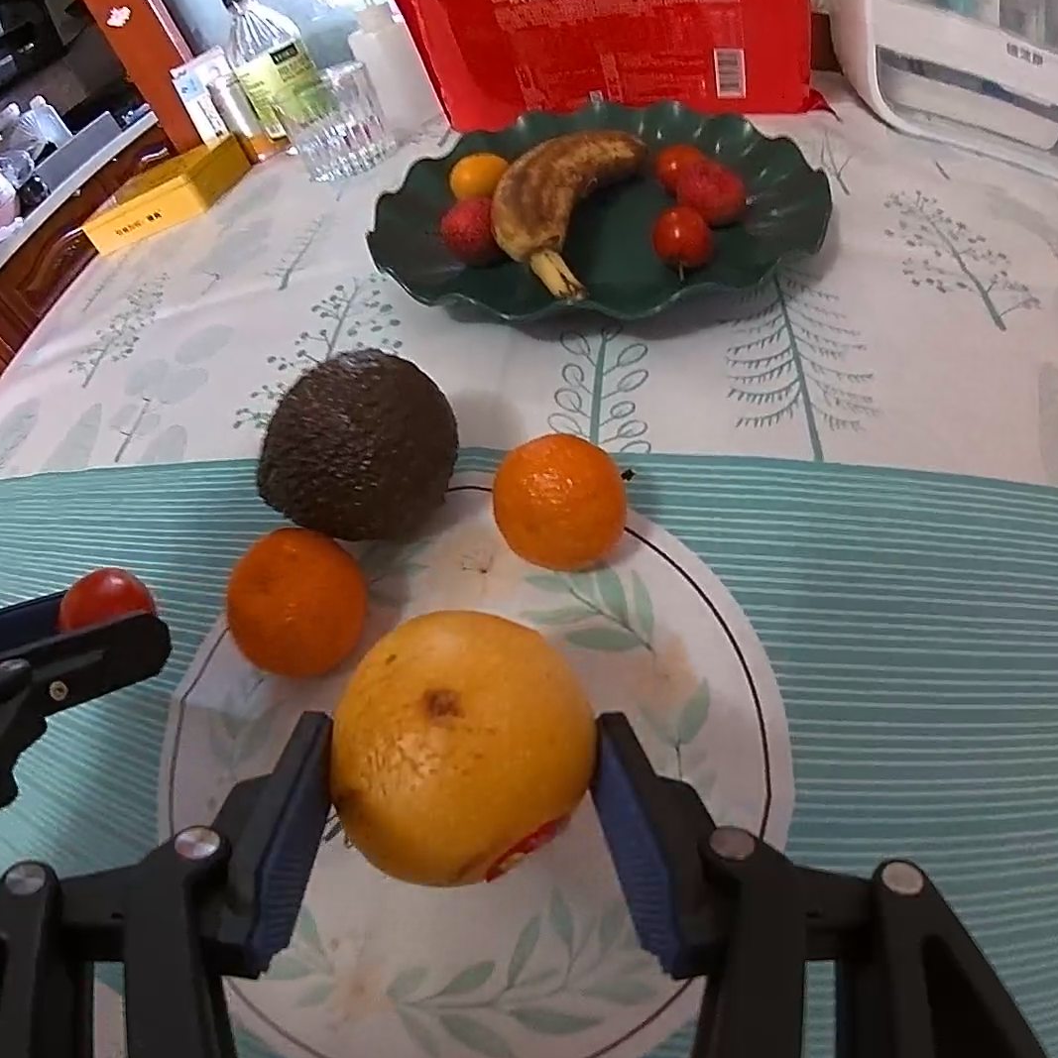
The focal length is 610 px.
Toward which side of the frame must the green plate located at (611, 258) be moved to get to the avocado? Say left or right. Format: JSON Answer: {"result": "left"}
Does the avocado have a width above 8 cm? Format: JSON Answer: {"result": false}
Look at the green plate located at (611, 258): is the tomato located at (110, 594) to its left or its right in the photo? Format: JSON Answer: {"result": "left"}
Suppose the green plate located at (611, 258) doesn't move. Would the avocado have to travel farther from the camera or closer to the camera to reach it? Format: JSON Answer: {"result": "farther"}
which direction in depth does the green plate located at (611, 258) travel to get to the tomato located at (110, 594): farther from the camera or closer to it? Format: JSON Answer: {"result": "closer"}
Would a finger opening of 8.5 cm be too small for the yellow fruit located at (462, 724)? Format: JSON Answer: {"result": false}
As the frame is displayed, does the yellow fruit located at (462, 724) sit down or up from the avocado? Format: JSON Answer: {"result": "down"}
